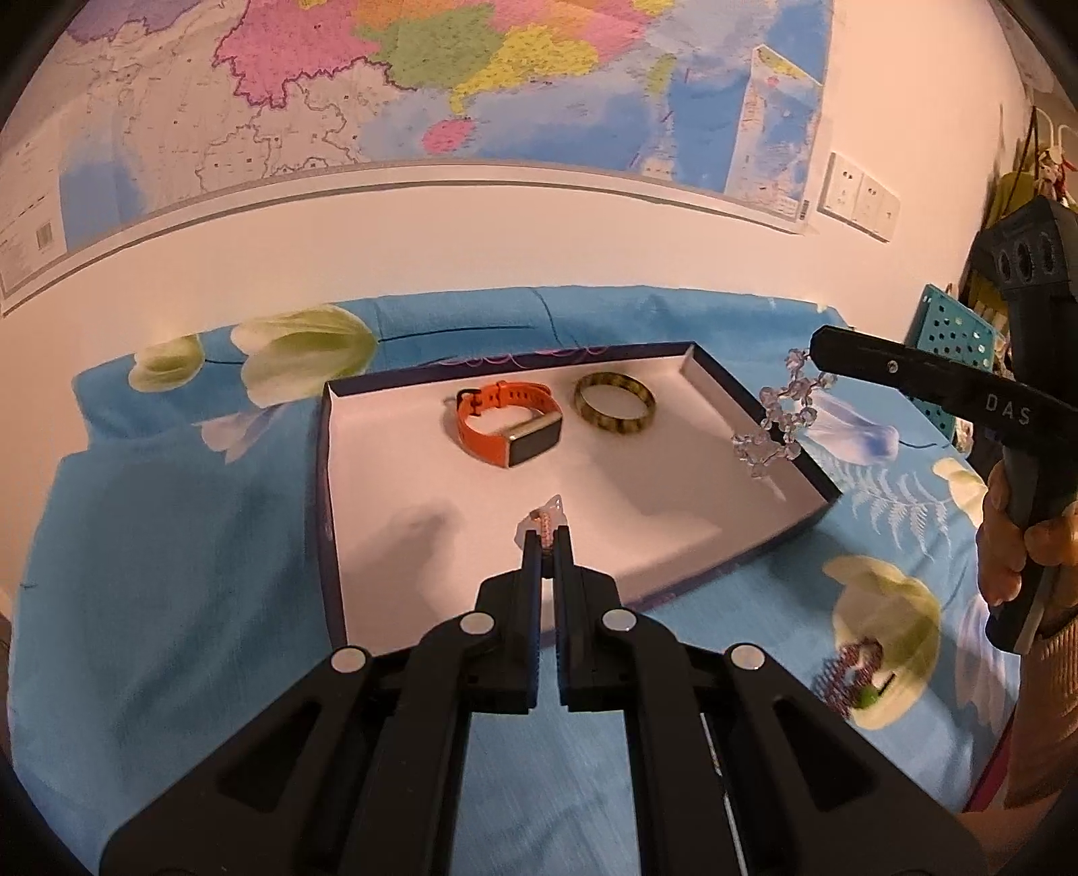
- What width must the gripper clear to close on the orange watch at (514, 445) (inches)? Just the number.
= 2.5
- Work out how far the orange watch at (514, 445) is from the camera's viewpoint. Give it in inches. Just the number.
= 9.3
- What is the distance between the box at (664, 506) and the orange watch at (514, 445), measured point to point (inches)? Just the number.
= 3.8
